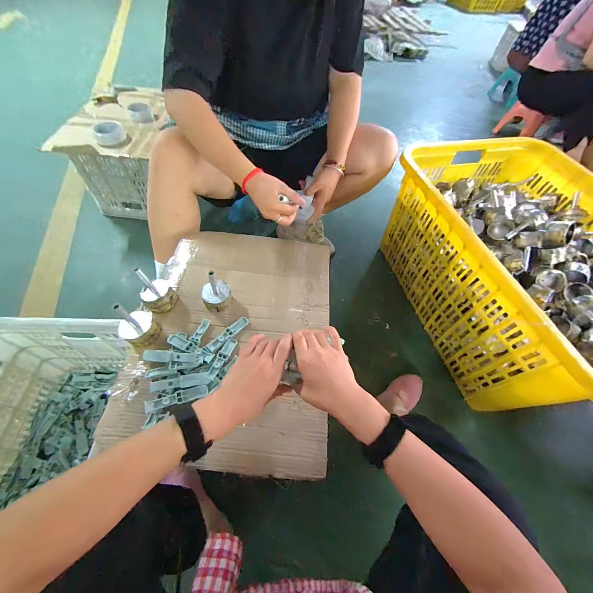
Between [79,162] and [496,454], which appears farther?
[79,162]

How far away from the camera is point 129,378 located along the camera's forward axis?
48.6 centimetres

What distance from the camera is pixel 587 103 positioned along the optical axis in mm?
1465

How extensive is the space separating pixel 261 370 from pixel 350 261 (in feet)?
3.334

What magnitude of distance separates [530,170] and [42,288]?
6.399 feet

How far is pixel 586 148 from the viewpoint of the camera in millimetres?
1497

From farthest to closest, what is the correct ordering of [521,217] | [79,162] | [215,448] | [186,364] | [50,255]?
[50,255] > [79,162] > [521,217] > [186,364] > [215,448]

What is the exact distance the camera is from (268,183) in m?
0.552

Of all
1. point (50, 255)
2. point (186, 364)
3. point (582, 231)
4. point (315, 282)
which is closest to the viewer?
point (186, 364)

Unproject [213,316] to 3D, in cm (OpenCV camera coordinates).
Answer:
(-18.3, 4.4, 57.7)

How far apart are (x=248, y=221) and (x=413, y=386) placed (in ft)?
3.057

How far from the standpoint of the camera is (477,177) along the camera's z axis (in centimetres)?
105.5

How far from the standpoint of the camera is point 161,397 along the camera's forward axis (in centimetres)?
44.8

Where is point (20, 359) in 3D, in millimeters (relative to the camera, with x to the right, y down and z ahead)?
(-677, 156, 645)

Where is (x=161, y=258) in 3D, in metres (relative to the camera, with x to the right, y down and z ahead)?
(-0.386, -0.109, 0.754)

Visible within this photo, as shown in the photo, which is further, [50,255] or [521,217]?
[50,255]

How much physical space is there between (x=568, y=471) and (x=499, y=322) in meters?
0.825

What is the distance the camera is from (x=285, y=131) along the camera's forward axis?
0.822m

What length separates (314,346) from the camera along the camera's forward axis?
398 mm

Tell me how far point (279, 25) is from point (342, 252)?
0.841 meters

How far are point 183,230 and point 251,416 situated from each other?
0.582m

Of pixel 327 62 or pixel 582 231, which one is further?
pixel 582 231

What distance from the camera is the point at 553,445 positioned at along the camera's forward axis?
3.318ft
